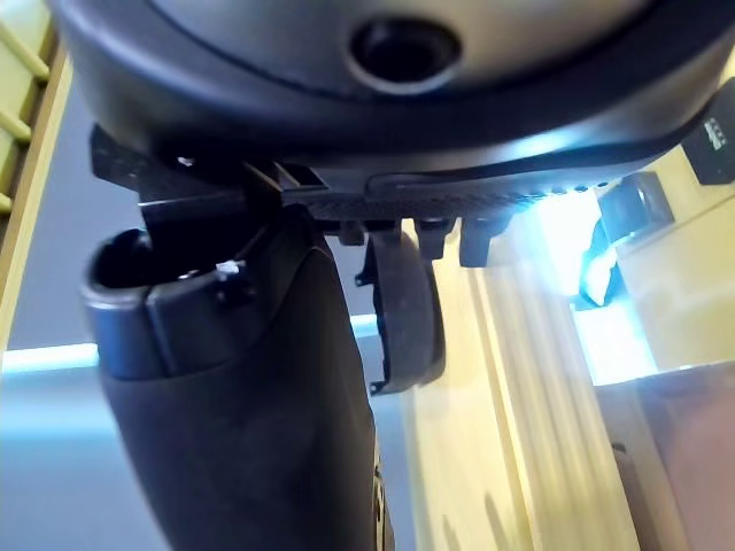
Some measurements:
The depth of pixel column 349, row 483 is 7 cm.
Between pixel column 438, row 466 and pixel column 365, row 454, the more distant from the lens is pixel column 438, row 466.
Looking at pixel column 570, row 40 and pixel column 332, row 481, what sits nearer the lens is pixel column 570, row 40.
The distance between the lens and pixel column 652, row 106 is 5 cm.
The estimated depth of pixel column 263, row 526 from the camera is 6 cm.
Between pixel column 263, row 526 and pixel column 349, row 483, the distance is 2 cm.
